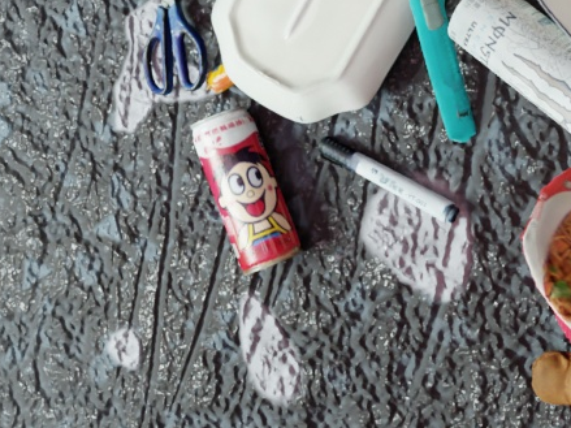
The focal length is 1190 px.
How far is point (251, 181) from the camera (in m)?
0.971
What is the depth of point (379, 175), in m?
0.965
